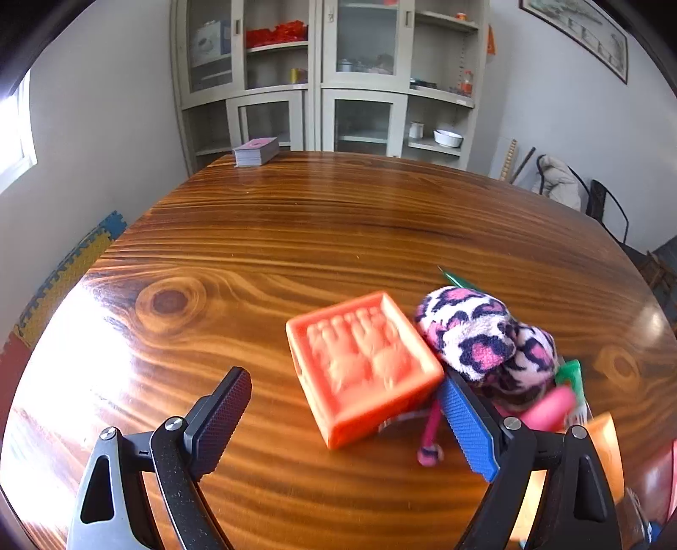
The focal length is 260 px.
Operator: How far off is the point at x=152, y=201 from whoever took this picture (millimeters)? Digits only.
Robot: 1078
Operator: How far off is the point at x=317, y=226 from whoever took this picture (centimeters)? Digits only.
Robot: 27.4
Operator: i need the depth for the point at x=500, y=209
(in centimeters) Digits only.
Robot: 34.4
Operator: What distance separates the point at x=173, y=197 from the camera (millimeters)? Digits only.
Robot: 349
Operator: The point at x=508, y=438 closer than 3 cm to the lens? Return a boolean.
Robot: false
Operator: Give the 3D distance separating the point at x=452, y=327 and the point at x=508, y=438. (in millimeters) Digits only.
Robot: 53
